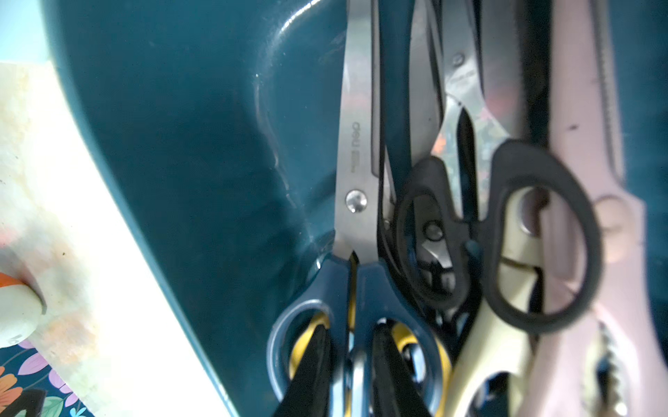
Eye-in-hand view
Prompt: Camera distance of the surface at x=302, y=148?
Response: The depth is 4.6 inches.

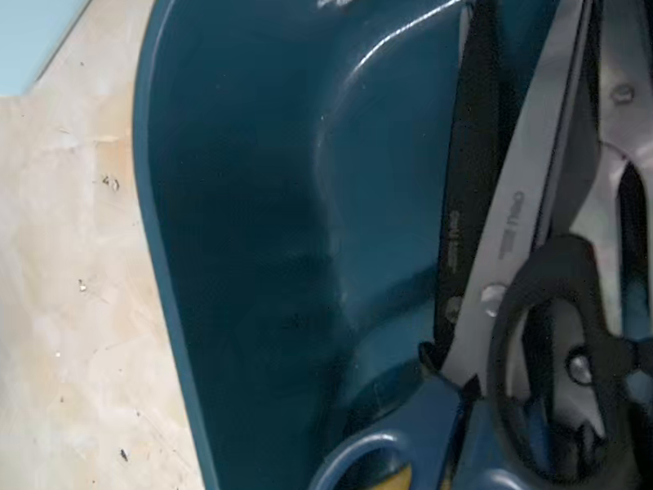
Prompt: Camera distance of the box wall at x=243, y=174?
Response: The depth is 6.1 inches.

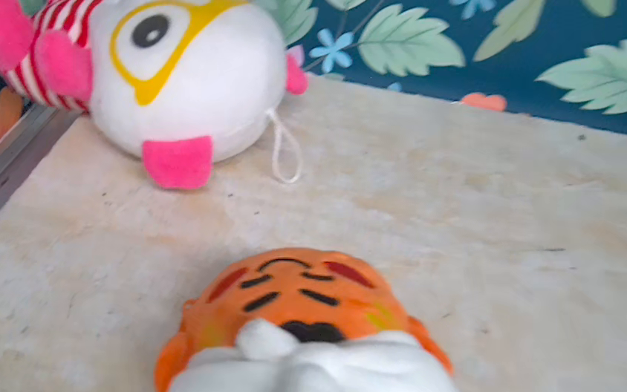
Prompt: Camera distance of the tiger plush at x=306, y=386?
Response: The depth is 5.1 inches.

